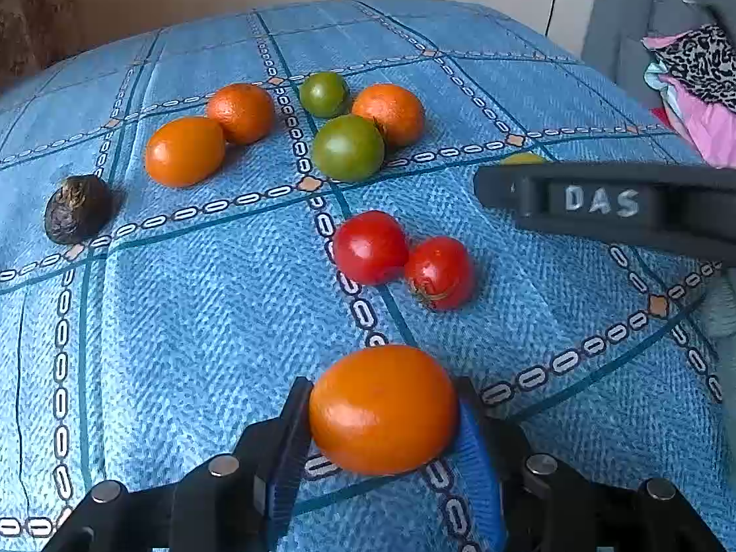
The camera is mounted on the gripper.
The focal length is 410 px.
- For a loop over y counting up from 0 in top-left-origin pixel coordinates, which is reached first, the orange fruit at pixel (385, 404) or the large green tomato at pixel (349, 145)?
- the large green tomato
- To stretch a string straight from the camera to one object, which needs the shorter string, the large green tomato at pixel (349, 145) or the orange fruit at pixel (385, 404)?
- the orange fruit
